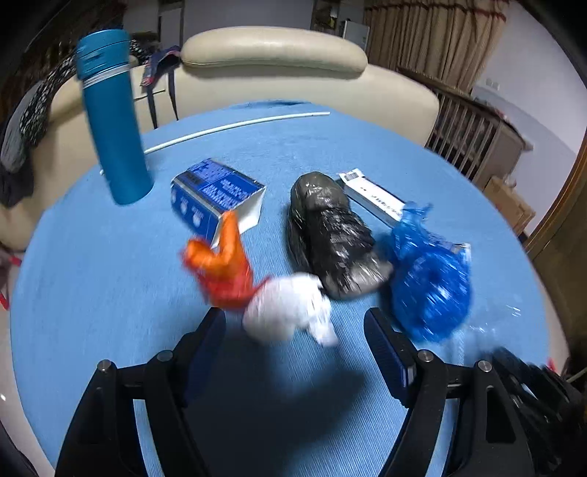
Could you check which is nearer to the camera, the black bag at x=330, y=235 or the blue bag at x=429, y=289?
The blue bag is in front.

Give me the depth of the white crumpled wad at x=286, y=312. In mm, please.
That's 128 millimeters.

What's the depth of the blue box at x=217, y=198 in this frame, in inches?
I'd estimate 7.5 inches.

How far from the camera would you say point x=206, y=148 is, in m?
That's 0.338 meters.

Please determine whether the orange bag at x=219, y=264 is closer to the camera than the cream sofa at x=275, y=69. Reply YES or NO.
YES

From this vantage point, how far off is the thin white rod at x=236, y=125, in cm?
40.5 centimeters from the camera.

